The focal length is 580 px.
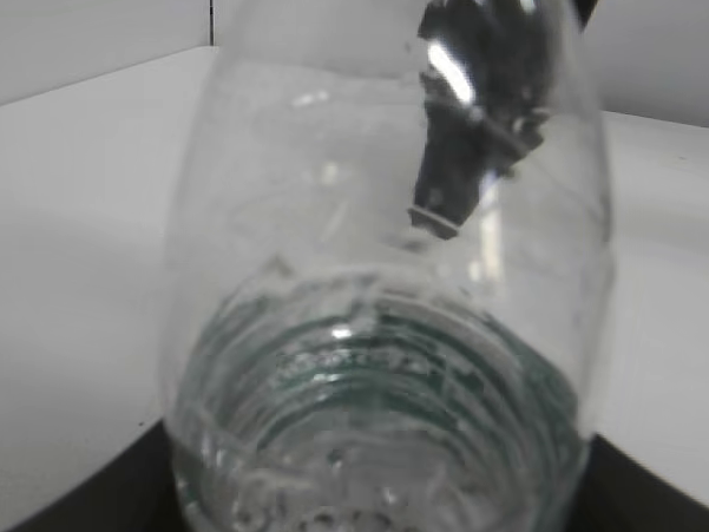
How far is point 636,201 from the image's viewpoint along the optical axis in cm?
40.3

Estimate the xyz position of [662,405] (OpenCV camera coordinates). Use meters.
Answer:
(0.118, 0.053, 0.227)

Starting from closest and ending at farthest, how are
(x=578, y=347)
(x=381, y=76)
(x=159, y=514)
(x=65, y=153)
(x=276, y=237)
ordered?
(x=159, y=514)
(x=578, y=347)
(x=276, y=237)
(x=65, y=153)
(x=381, y=76)

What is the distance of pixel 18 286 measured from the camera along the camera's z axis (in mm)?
246

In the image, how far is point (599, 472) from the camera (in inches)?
3.22

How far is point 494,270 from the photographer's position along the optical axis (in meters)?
0.308

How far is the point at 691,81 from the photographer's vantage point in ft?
1.877

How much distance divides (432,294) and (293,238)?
8.1 centimetres

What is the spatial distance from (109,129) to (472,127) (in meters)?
0.278

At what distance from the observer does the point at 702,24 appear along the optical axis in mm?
544

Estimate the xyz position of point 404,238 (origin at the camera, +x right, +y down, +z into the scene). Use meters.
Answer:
(0.028, -0.015, 0.324)

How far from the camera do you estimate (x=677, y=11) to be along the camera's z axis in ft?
1.787

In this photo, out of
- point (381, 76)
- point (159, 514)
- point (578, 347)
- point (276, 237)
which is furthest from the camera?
point (381, 76)

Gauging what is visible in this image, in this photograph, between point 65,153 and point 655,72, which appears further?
point 655,72

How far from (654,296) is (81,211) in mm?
299

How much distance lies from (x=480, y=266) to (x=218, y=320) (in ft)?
0.465

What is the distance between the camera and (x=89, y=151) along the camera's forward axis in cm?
37.7

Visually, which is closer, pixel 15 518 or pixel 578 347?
pixel 15 518

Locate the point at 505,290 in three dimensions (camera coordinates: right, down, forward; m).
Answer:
(0.076, 0.012, 0.292)

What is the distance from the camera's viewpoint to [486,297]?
0.285 metres

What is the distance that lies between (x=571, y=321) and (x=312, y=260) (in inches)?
5.03

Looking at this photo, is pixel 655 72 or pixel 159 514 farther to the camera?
pixel 655 72

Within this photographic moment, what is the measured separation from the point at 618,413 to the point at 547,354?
1.54 inches
